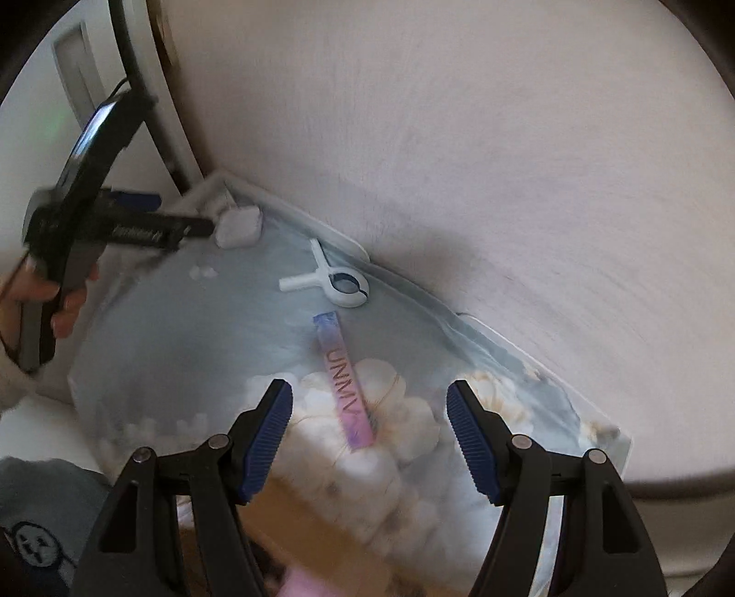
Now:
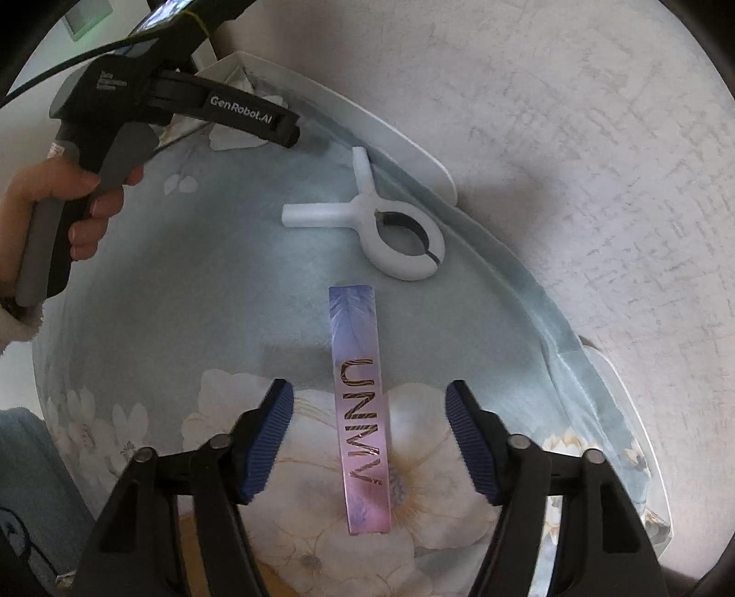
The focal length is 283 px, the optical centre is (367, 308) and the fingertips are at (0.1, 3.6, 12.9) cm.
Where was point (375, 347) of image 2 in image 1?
[341, 341]
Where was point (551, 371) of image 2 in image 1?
[448, 336]
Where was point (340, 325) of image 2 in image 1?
[322, 336]
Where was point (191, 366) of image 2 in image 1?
[238, 378]
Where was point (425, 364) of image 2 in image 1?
[372, 347]
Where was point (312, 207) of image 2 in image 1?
[296, 278]
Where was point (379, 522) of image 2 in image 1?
[367, 439]
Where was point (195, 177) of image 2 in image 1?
[212, 267]
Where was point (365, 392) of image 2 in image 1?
[341, 363]
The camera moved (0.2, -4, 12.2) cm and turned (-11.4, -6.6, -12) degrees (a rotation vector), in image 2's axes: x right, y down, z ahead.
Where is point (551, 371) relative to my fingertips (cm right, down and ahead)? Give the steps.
Match in image 1: (448, 336)
Lens distortion: too large to triangulate
Depth ≈ 13.4 cm
Right of the camera ≈ 10.6 cm
Down from the camera ≈ 3.6 cm
Offset = (right, down, depth) - fingertips = (10.6, 3.6, 13.4) - (0.1, 3.6, 12.9) = (10.5, 0.0, 0.5) cm
Would closing now pinch that exact spot? no
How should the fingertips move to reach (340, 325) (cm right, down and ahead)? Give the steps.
Match in image 1: (322, 336)
Lens distortion: small
With the camera's turn undone = (322, 336) rotated by (11.4, 6.6, 12) degrees = (356, 273)
Shift in y = 273 - 325 = -52 px
Pixels from centre = 273 - 308 = -35 px
Depth = (focal length · move down - pixels from centre · move ahead) / shift = (283 · (-4) - (-35) · 12.2) / (-52) = (-1132 - (-427)) / (-52) = -705 / (-52) = 13.6 cm
Right of the camera = (x - centre x) · depth / focal length = (340 - 367) · 13.6 / 283 = -1.3 cm
Down from the camera = (y - centre y) · depth / focal length = (325 - 308) · 13.6 / 283 = 0.8 cm
Offset = (right, down, depth) - fingertips = (-1.3, 0.8, 13.6) - (0.1, 3.6, 12.9) = (-1.4, -2.8, 0.7) cm
Would closing now pinch that exact spot? no
